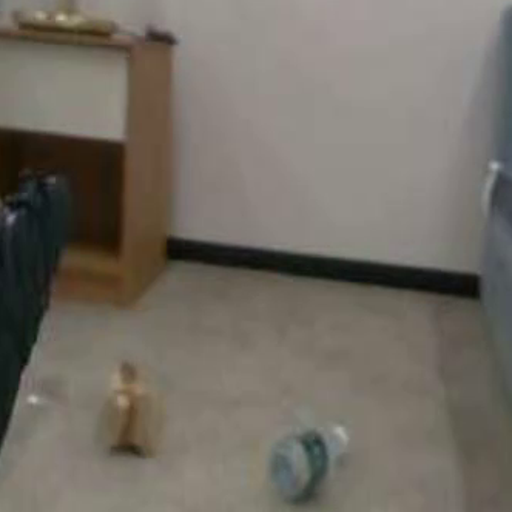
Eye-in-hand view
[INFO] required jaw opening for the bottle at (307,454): 80 millimetres
